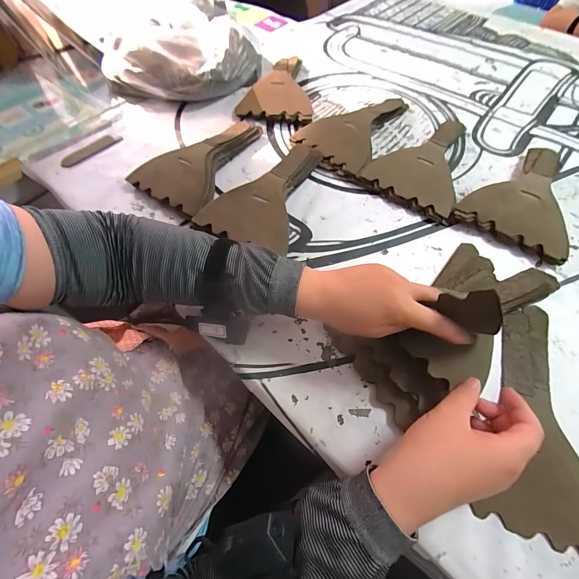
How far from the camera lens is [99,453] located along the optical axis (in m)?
0.217

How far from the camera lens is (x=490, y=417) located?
0.280m

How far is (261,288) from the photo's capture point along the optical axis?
0.990 ft

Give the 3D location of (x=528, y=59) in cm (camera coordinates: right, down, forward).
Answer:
(62.7, -60.7, 81.9)

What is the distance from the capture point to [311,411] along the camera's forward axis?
325mm

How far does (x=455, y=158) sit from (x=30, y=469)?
715 millimetres

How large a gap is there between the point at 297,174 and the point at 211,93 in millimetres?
319

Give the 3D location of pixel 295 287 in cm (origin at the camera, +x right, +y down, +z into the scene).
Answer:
(0.5, -0.2, 29.9)

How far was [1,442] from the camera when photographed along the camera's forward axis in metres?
0.170

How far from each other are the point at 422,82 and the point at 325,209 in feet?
1.607

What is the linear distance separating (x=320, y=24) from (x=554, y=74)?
63.6 cm

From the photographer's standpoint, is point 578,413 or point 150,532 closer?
point 150,532

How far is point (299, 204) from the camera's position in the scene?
0.490 m

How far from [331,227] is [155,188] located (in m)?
0.292

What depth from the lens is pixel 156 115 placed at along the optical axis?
62.4 cm

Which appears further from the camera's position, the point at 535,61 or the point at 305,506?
the point at 535,61

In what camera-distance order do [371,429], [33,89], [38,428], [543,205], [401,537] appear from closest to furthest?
1. [38,428]
2. [401,537]
3. [371,429]
4. [543,205]
5. [33,89]

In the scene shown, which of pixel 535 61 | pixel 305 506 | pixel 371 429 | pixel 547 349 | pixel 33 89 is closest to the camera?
pixel 305 506

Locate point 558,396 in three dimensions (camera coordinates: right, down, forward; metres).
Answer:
(0.305, 0.122, 0.347)

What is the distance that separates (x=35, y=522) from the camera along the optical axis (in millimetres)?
167

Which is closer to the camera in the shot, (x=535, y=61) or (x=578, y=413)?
(x=578, y=413)

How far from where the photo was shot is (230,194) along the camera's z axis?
44.4 cm

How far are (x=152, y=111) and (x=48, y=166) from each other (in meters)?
0.244
